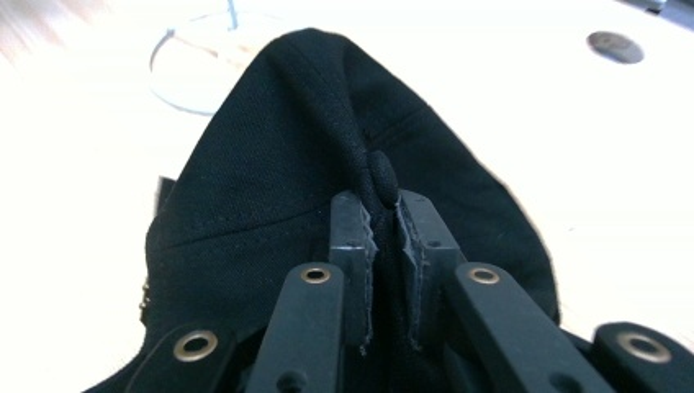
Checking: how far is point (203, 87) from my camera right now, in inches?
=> around 10 in
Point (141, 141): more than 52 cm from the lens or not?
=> no
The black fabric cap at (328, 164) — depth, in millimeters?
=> around 122 mm
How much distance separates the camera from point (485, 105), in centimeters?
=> around 27 cm
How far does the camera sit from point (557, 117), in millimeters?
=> around 267 mm
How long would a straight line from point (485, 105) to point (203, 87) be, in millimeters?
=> around 213 mm
